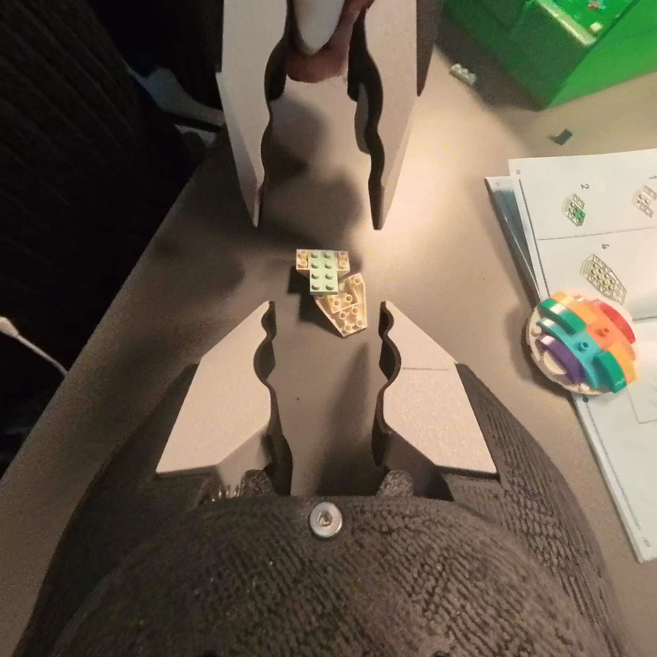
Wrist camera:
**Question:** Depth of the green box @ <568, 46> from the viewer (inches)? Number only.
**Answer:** 7.9

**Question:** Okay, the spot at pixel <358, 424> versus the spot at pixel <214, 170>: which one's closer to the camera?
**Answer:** spot at pixel <358, 424>

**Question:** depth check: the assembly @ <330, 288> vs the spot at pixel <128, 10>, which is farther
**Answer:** spot at pixel <128, 10>

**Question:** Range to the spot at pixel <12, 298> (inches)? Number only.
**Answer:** 5.5

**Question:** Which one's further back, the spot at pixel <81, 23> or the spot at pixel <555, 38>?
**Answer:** spot at pixel <555, 38>

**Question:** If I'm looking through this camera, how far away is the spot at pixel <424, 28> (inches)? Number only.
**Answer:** 4.9

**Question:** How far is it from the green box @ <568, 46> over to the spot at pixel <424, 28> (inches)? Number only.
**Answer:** 6.5

